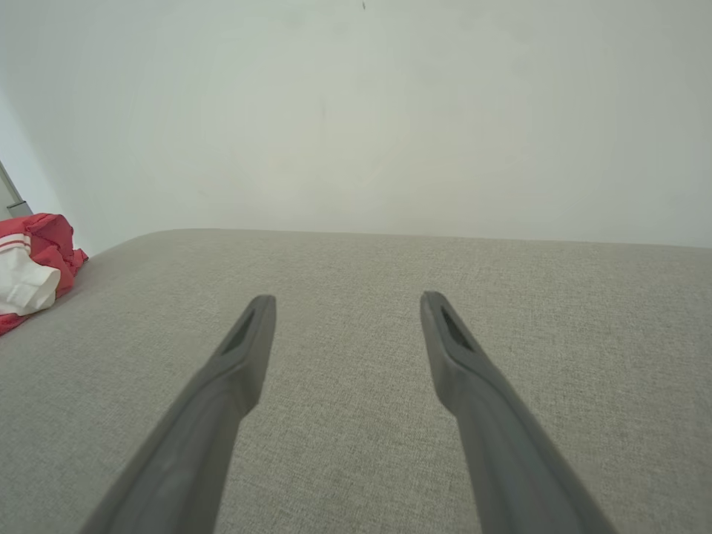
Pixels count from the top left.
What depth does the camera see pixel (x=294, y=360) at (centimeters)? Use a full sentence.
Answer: The distance from the camera to pixel (x=294, y=360) is 23.3 cm.
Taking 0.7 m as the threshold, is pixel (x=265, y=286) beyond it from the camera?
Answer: No.
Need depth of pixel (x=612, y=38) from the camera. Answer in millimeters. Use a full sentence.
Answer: In camera coordinates, pixel (x=612, y=38) has a depth of 393 mm.
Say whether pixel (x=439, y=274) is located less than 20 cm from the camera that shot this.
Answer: No.
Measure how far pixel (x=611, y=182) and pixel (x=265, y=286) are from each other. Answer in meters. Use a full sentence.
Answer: The 3D distance between pixel (x=611, y=182) and pixel (x=265, y=286) comes to 0.434 m.
